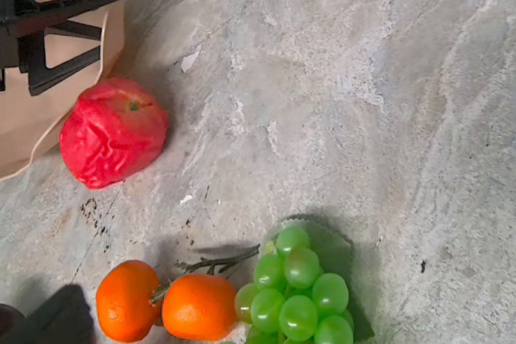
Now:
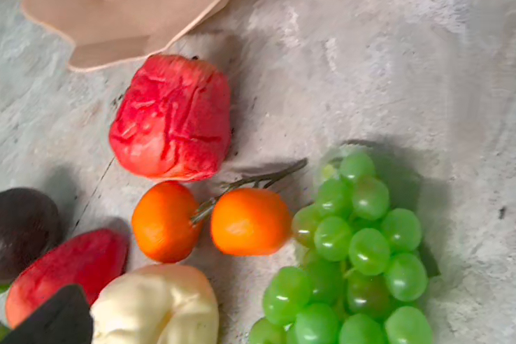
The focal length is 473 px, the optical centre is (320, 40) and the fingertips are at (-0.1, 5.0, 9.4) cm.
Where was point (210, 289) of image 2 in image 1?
out of view
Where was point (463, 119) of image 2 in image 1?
[386, 183]
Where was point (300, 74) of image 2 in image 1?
[246, 159]
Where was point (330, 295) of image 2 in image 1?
out of view
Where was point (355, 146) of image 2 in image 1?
[294, 220]
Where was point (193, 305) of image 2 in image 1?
out of view
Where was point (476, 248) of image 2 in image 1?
[403, 304]
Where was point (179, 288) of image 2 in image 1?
out of view
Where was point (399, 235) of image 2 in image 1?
[327, 299]
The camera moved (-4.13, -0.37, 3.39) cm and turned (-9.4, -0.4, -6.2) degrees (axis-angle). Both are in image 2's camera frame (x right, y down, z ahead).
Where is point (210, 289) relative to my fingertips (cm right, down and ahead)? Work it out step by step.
Match in image 1: out of view, so can't triangulate
Estimated depth ≈ 25.2 cm
Right of the camera ≈ -5.9 cm
Down from the camera ≈ 12.5 cm
From the fingertips = (right, down, depth) − fingertips = (-5.9, 12.5, 25.2) − (-0.1, 5.0, 9.4) = (-5.8, 7.5, 15.8) cm
Between the fingers? no
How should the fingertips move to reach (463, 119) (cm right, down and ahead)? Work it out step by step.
Match in image 1: (386, 183)
Lens distortion: small
Without the rotation = (386, 183) rotated by (9.4, 0.4, 6.2) degrees = (376, 108)
Shift in x = 376 − 463 = -87 px
Pixels from centre = 376 − 320 = 56 px
Depth = (focal length × move right − pixels from centre × move ahead) / shift = (473 × (-4.13) − 56 × 3.39) / (-87) = (-1953.49 − 189.84) / (-87) = -2143.33 / (-87) = 24.6 cm
Right of the camera ≈ 7.5 cm
Down from the camera ≈ 3.9 cm
From the fingertips = (right, down, depth) − fingertips = (7.5, 3.9, 24.6) − (-0.1, 5.0, 9.4) = (7.6, -1.1, 15.2) cm
Between the fingers? no
